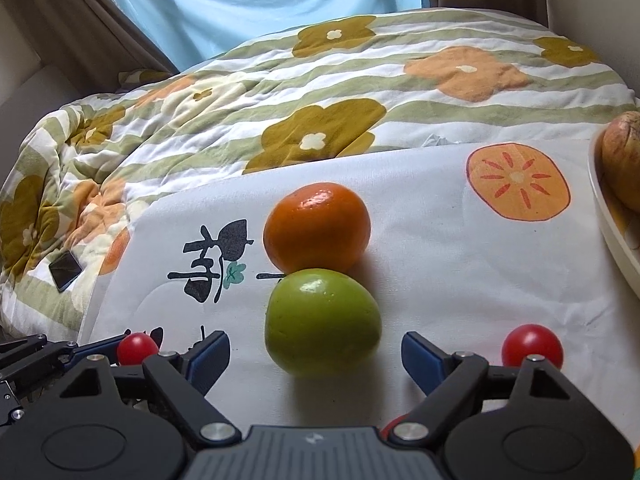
Based on the photo, is the green apple narrow enough to grip with fingers that open to 9cm?
Answer:
yes
To put the green apple where the small red tomato at pixel (530, 338) is, should it go right or left in the photo?
Answer:
right
The small red tomato at pixel (530, 338) is fixed in place; which horizontal direction should the orange at pixel (320, 225) be shifted to reach it?
Answer:
right
Which way does the orange at pixel (320, 225) have to go in the picture to reach the small red tomato at pixel (530, 338)? Up or down?
Answer:
down
vertically in the picture, does the orange at pixel (320, 225) go down or up to reach the green apple?
Answer:
down
